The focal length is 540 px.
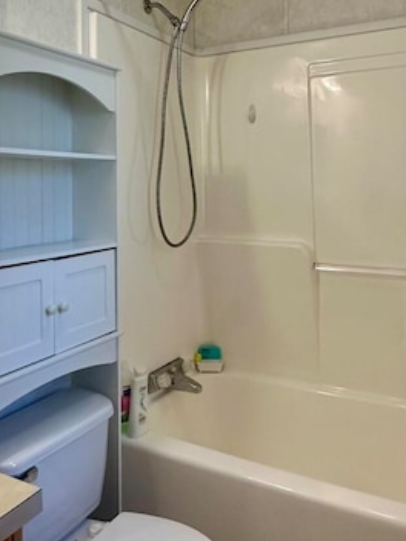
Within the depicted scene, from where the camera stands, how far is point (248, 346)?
8.69 feet

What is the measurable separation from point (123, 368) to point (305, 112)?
4.34ft

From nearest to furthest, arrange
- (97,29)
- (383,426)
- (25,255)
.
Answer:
1. (25,255)
2. (97,29)
3. (383,426)

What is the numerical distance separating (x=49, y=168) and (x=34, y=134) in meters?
0.12

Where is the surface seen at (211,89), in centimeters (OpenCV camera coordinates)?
(3, -89, 251)

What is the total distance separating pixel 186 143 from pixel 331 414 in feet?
4.39

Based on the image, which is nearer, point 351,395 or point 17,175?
point 17,175

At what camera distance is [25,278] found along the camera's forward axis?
1.37 m

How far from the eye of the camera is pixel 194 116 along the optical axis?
2518 millimetres

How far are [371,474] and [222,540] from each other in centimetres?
79

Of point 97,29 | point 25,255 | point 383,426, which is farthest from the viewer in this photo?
point 383,426

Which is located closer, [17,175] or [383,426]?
[17,175]

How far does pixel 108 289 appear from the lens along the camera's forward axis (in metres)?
1.70

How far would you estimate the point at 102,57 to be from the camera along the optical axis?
1.84 m

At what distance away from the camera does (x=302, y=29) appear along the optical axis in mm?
2302

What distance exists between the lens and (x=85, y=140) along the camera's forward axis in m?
1.74

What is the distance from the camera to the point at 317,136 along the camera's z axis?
235 cm

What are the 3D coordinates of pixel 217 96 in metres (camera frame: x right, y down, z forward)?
(0.06, -0.85, 2.50)

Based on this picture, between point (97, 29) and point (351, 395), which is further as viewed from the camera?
point (351, 395)

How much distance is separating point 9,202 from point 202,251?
1239mm

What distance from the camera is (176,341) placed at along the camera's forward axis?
2.52 meters

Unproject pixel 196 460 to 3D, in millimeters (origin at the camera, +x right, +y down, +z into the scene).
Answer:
(-33, 592, 1881)

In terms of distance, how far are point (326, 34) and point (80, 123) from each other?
1194 millimetres
